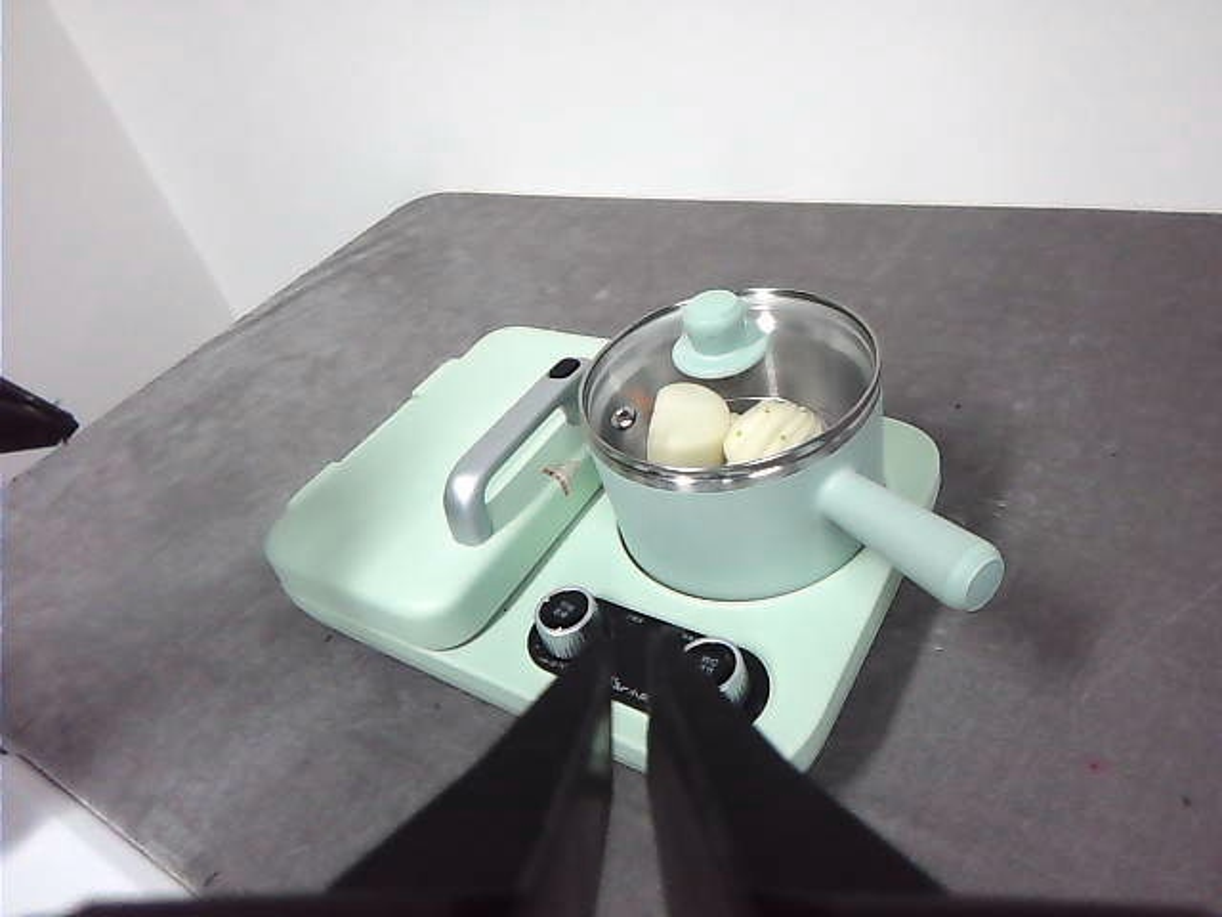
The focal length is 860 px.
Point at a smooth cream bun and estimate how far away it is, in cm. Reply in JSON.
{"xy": [688, 426], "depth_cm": 44.6}
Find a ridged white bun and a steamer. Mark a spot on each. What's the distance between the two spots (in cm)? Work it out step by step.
Ridged white bun: pixel (768, 432), depth ≈ 42.6 cm
Steamer: pixel (745, 518), depth ≈ 40.5 cm
Difference across the image ≈ 4.4 cm
Depth difference = 42.6 − 40.5 = 2.1 cm
Distance = √(difference across the image² + depth difference²) = √(4.4² + 2.1²) = 4.9 cm
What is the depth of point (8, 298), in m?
1.353
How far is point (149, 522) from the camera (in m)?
0.725
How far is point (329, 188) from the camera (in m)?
1.290
